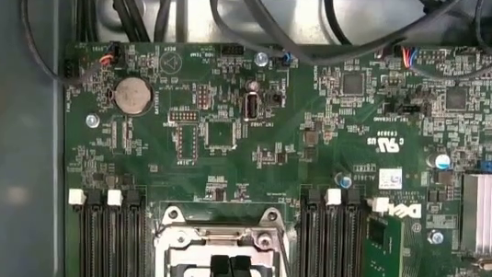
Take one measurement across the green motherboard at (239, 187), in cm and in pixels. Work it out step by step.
Actual span ≈ 22.5 cm
Endpoints: (66, 183), (464, 194)
Span in the image = sqrt((464 - 66)^2 + (194 - 183)^2) = 398 px
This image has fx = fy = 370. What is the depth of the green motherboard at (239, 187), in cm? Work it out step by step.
Distance from the camera = focal length * actual span / span in the image = 370 * 22.5 / 398 = 20.9 cm
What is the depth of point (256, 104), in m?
0.194
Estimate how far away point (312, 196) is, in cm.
20.0
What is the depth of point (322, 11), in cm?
21.5
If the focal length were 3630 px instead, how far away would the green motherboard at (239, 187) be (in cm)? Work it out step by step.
Distance from the camera = focal length * actual span / span in the image = 3630 * 22.5 / 398 = 205.2 cm
